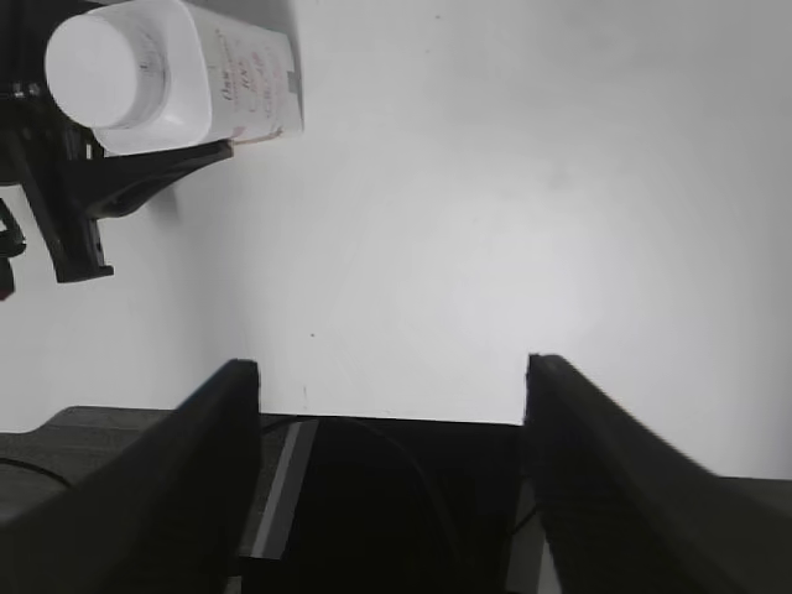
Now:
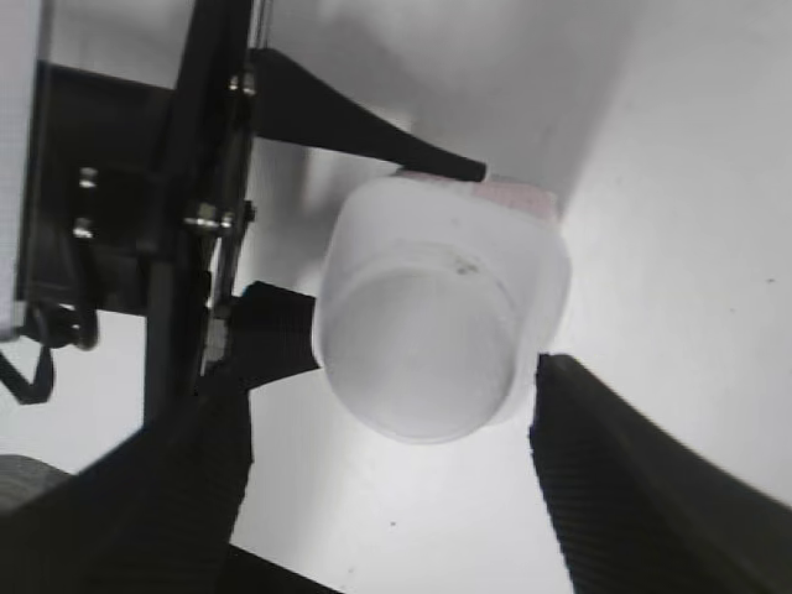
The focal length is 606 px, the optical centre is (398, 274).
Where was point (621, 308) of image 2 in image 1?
[367, 89]
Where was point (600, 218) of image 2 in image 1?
[321, 32]
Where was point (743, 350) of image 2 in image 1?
[454, 77]
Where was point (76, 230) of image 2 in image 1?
out of view
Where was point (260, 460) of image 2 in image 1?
[209, 332]
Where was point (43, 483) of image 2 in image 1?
[78, 419]
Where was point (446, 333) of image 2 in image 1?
[92, 41]
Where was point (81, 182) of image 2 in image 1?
out of view
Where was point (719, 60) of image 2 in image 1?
out of view
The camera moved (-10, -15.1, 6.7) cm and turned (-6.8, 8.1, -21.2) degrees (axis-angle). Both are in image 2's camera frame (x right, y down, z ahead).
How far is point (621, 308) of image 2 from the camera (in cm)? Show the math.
In image 1: (367, 89)
Lens distortion: small
With the camera's turn undone = (367, 89) rotated by (6.8, -8.1, 21.2) degrees = (366, -8)
Parallax in y = -8 - 308 = -316 px
Pixels from centre = -8 - 274 = -282 px
Depth = (focal length × move down - pixels from centre × move ahead) / parallax = (606 × (-15.1) - (-282) × 6.7) / (-316) = (-9150.6 - (-1889.4)) / (-316) = -7261.2 / (-316) = 23.0 cm
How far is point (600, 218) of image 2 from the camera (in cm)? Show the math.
In image 1: (321, 32)
Lens distortion: small
With the camera's turn undone = (321, 32) rotated by (6.8, -8.1, 21.2) degrees = (342, -89)
Parallax in y = -89 - 218 = -307 px
Pixels from centre = -89 - 274 = -363 px
Depth = (focal length × move down - pixels from centre × move ahead) / parallax = (606 × (-15.1) - (-363) × 6.7) / (-307) = (-9150.6 - (-2432.1)) / (-307) = -6718.5 / (-307) = 21.9 cm
